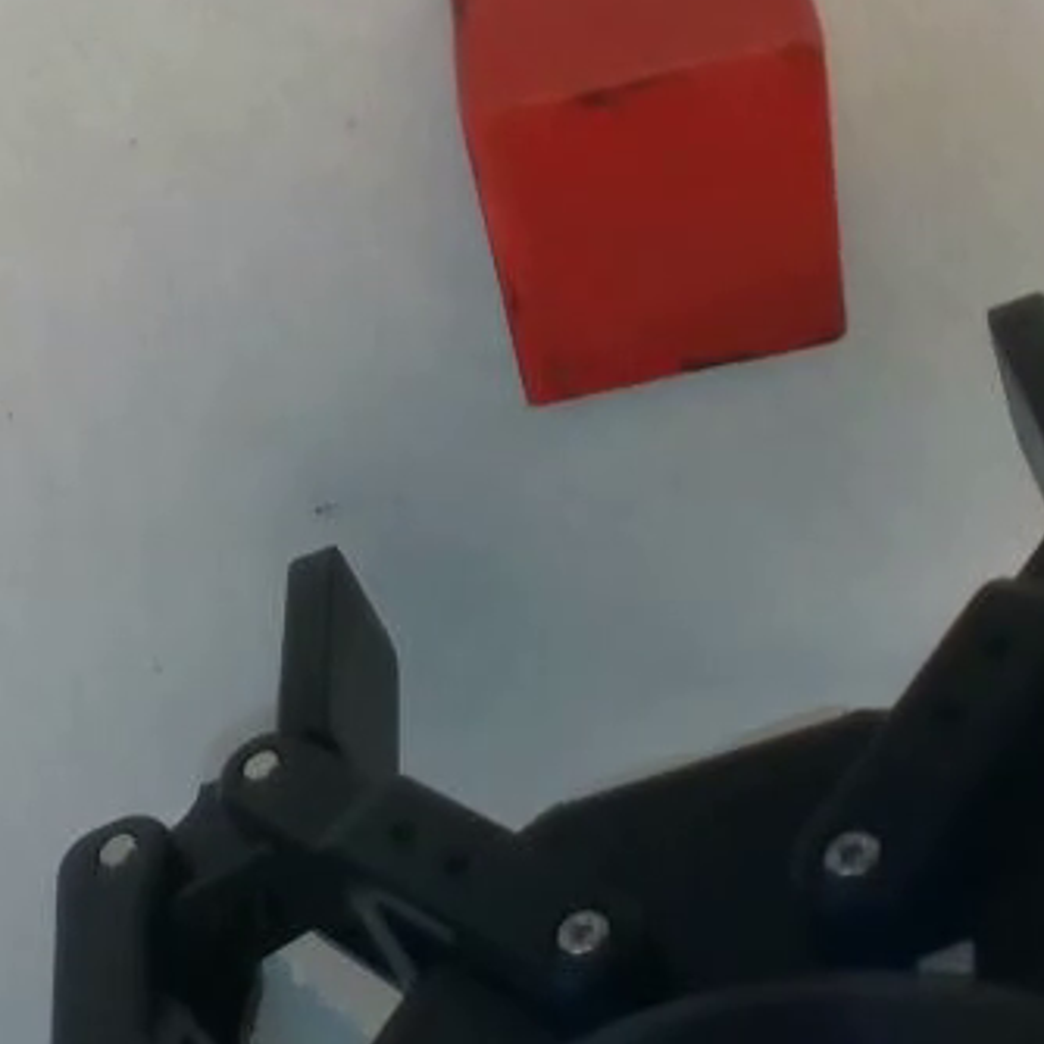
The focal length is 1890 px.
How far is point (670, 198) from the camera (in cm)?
26.4
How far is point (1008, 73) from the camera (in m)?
0.308
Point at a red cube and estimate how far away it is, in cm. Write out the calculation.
Position in the image: (642, 89)
Endpoints: (477, 178), (830, 152)
Span in pixels = sqrt((830 - 477)^2 + (178 - 152)^2) = 354 px
Physical span ≈ 4.8 cm
Distance from the camera = focal length * physical span / span in pixels = 1890 * 4.8 / 354 = 25.6 cm
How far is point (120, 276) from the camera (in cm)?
32.6
